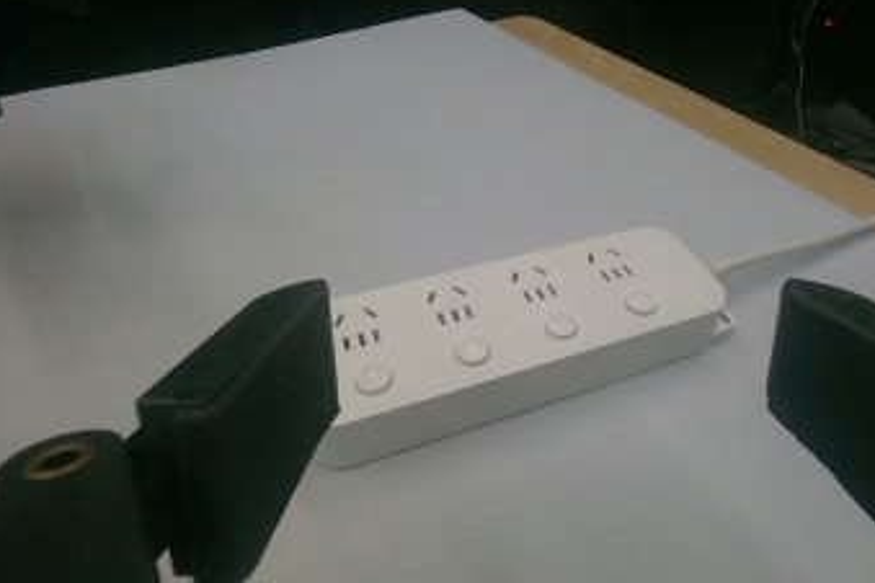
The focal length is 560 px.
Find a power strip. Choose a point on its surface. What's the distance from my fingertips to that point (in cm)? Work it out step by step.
Where the fingertips would meet: pixel (536, 305), depth ~ 11.2 cm
Power strip: pixel (483, 341), depth ~ 23.9 cm
Forward = object depth - fingertip depth = 23.9 - 11.2 = 12.7 cm
Right of the fingertips ~ -1.2 cm
Down from the fingertips ~ 2.3 cm
Distance = sqrt(forward**2 + right**2 + down**2) = sqrt(12.7**2 + (-1.2)**2 + 2.3**2) = 13.0 cm
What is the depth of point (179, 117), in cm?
42.8
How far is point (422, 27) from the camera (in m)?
0.592
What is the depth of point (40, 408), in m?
0.241
